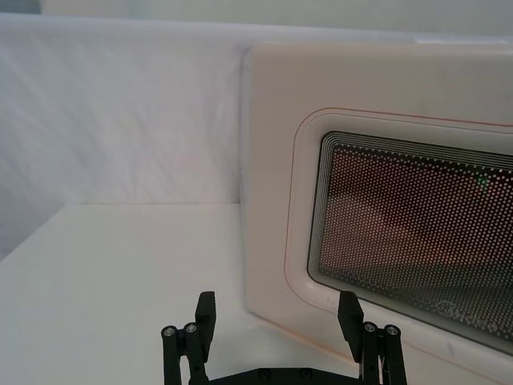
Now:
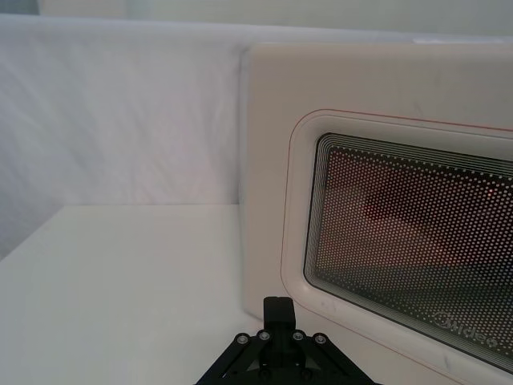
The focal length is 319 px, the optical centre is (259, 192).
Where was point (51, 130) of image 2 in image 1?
[53, 129]
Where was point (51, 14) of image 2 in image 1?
[51, 13]
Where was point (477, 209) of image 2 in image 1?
[477, 203]
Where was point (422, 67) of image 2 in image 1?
[426, 67]
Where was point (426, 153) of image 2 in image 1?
[430, 149]
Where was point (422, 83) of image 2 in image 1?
[426, 82]
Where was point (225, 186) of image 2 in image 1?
[226, 184]
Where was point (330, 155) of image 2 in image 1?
[334, 152]
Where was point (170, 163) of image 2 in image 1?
[171, 161]
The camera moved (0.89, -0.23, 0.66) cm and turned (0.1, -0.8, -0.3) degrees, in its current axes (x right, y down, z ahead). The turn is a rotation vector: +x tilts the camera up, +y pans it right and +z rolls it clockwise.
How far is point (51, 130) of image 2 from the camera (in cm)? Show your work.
Match in image 1: (53, 129)
Lens distortion: small
Without the rotation = (53, 129) rotated by (-0.1, 0.8, 0.3) degrees = (60, 129)
Disparity in x = 60 - 51 = 9 px, too small to triangulate
Depth by eye ≈ 49.4 cm
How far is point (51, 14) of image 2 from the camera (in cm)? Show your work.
Match in image 1: (51, 13)
Lens distortion: small
Without the rotation = (51, 13) rotated by (-0.1, 0.8, 0.3) degrees = (58, 14)
Disparity in x = 58 - 51 = 7 px, too small to triangulate
Depth by eye ≈ 54.8 cm
